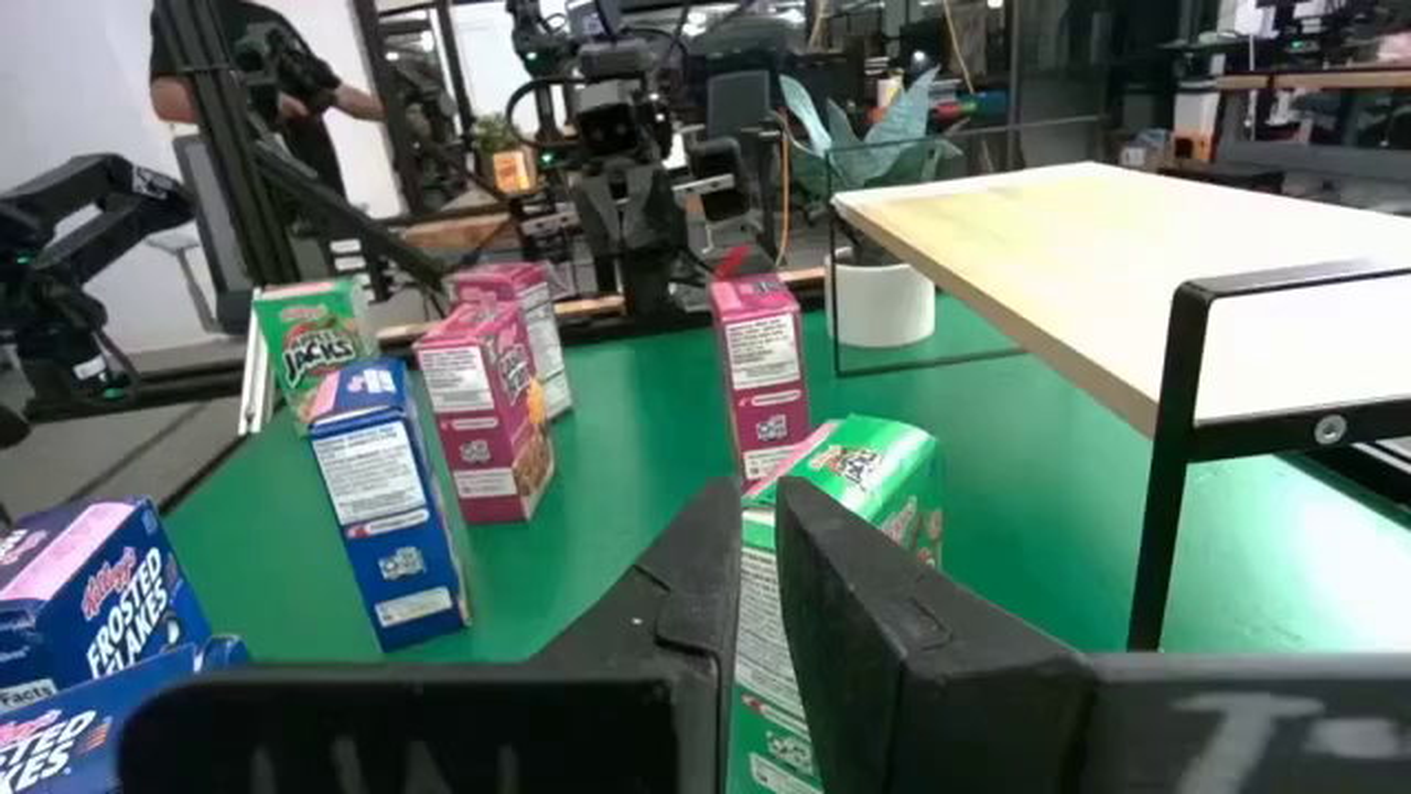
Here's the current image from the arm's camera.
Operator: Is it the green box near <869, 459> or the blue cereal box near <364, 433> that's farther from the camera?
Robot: the blue cereal box
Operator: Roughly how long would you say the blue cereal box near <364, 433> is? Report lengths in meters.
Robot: about 0.136 meters
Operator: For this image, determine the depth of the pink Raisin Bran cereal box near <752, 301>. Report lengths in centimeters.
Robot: about 39.2 centimeters
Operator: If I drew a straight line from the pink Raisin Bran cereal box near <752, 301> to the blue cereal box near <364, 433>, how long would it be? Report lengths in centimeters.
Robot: about 20.2 centimeters
